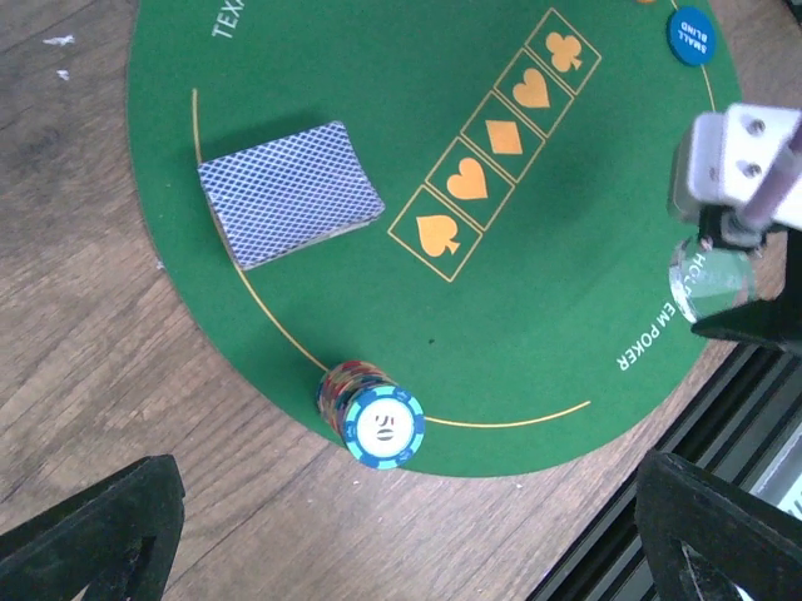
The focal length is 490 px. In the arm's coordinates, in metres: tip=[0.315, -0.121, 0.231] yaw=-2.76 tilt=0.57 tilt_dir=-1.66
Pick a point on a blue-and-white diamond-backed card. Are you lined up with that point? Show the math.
Blue-and-white diamond-backed card: pixel (285, 194)
Spot straight below the gripper: (309, 384)
Offset right in the picture ≈ -0.017 m
Offset up in the picture ≈ 0.110 m
Picture right, in the arm's axes = (cos(yaw), sin(yaw)) = (cos(-2.76), sin(-2.76)) = (-0.928, -0.372)
Picture up, in the arm's axes = (-sin(yaw), cos(yaw)) = (0.372, -0.928)
Move = offset right · picture right + offset up · picture up = -0.017 · (-0.928, -0.372) + 0.110 · (0.372, -0.928) = (0.057, -0.096) m
New position = tip + move = (0.315, -0.121) + (0.057, -0.096) = (0.372, -0.217) m
Distance to move = √(0.057² + (-0.096)²) = 0.112 m
Lined up (within 0.02 m)? 0.112 ≥ 0.02, so no
